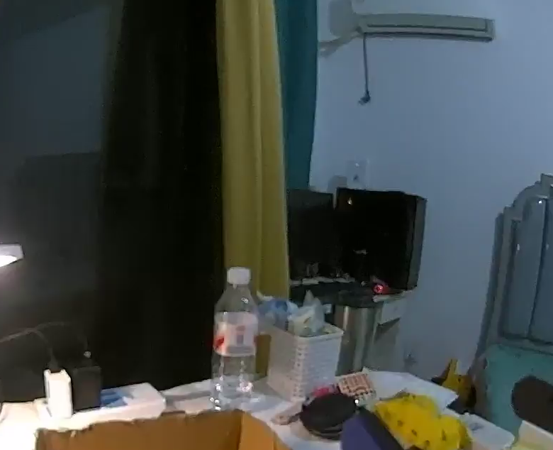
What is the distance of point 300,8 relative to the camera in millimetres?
1854

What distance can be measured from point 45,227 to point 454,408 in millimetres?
956

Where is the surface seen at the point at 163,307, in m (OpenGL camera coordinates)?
(-0.349, -0.256, -1.297)

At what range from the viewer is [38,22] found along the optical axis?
85.7 centimetres

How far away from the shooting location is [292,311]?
0.713 metres

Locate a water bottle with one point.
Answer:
[236,339]

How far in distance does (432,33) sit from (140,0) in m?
1.698

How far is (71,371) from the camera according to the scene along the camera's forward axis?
50.1 cm

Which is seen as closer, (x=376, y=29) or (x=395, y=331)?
(x=395, y=331)

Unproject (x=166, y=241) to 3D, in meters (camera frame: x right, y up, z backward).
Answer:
(-0.338, -0.050, -1.316)

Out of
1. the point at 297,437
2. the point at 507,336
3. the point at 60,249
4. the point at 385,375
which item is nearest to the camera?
the point at 297,437

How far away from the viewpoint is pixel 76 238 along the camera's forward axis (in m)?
1.008

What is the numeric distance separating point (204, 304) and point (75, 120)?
2.171ft

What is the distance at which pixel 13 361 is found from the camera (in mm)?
833

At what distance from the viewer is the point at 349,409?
579 millimetres

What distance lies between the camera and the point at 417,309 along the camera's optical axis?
7.434ft

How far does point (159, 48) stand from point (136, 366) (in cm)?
100.2

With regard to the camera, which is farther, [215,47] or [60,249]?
[215,47]
